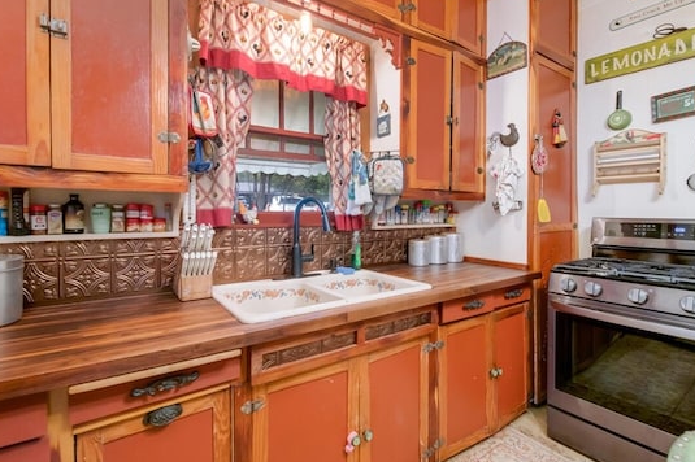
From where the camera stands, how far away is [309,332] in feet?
4.10

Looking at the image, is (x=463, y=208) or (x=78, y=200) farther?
(x=463, y=208)

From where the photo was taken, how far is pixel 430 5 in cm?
200

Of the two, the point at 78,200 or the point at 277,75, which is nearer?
the point at 78,200

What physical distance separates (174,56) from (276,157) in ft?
2.73

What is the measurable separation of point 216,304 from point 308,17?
4.63 ft

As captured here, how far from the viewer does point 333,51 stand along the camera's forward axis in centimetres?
198

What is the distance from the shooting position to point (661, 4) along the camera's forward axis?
202 centimetres

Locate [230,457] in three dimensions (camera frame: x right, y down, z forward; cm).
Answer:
(-37, 72, 112)

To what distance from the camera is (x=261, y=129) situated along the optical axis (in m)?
1.92

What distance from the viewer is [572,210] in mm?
2388

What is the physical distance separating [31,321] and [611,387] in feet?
8.09

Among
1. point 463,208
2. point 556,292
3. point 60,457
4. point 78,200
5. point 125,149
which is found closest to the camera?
point 60,457

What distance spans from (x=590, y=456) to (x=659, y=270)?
3.37 ft

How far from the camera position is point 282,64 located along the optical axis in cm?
179

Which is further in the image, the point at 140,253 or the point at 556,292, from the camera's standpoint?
the point at 556,292

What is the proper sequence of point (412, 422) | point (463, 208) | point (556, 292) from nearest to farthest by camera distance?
point (412, 422), point (556, 292), point (463, 208)

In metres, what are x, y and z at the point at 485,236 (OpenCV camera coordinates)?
(0.96, 0.04, 2.37)

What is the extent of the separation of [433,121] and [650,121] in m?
1.37

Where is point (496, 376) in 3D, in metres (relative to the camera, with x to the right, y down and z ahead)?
(0.85, 0.82, 1.96)

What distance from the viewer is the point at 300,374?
126 cm

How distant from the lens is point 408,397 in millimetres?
1582

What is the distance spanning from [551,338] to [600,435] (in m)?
0.49
